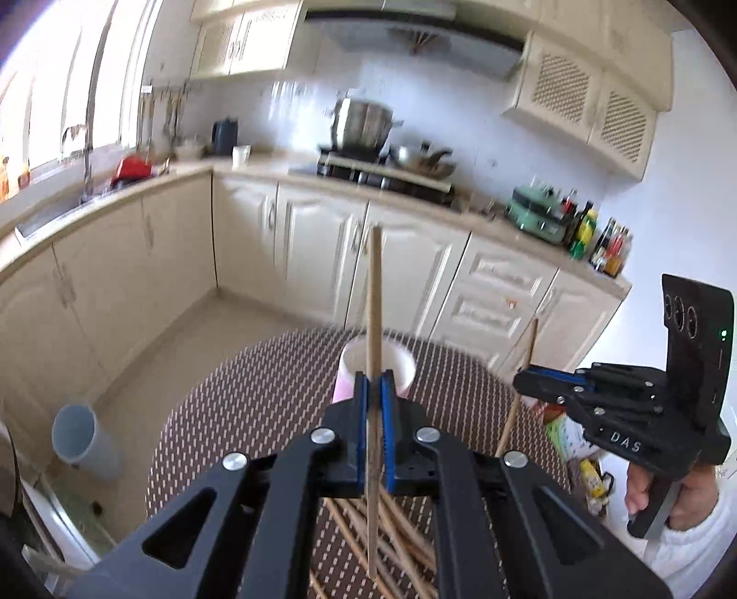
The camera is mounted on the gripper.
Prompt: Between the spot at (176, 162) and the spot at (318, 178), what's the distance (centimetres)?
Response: about 94.7 centimetres

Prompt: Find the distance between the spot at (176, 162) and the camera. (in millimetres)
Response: about 1160 millimetres

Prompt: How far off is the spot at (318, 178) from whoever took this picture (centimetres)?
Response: about 103.1 centimetres

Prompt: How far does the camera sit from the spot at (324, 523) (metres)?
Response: about 0.220 metres

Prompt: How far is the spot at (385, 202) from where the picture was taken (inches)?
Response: about 38.4 inches

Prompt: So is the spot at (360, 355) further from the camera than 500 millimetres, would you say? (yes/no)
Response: no

